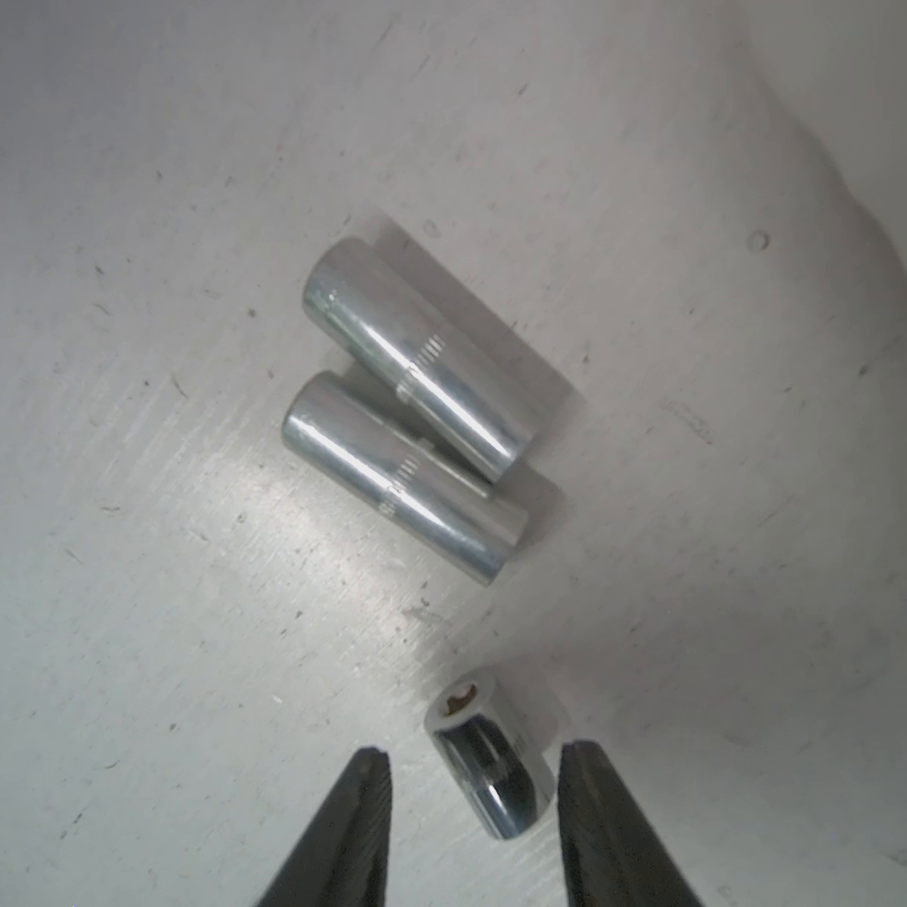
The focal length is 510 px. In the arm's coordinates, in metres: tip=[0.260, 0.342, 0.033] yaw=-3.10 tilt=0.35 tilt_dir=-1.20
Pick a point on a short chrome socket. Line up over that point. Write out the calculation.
Short chrome socket: at (494, 766)
Going straight down, the gripper lands at: (458, 727)
Error right in the image: about 0.008 m
Error up in the image: about -0.007 m
Image right, in the arm's axes = (cos(yaw), sin(yaw)) = (cos(-3.10), sin(-3.10)) = (-0.999, -0.042)
Image up, in the arm's axes = (-sin(yaw), cos(yaw)) = (0.042, -0.999)
Move = error right * image right + error up * image up = 0.008 * (-0.999, -0.042) + (-0.007) * (0.042, -0.999) = (-0.008, 0.007) m
Goal = tip + move = (0.260, 0.342) + (-0.008, 0.007) = (0.252, 0.349) m
Length of the move = sqrt((-0.008)^2 + 0.007^2) = 0.011 m
Lined up already (within 0.02 m)? 0.011 < 0.02, so yes
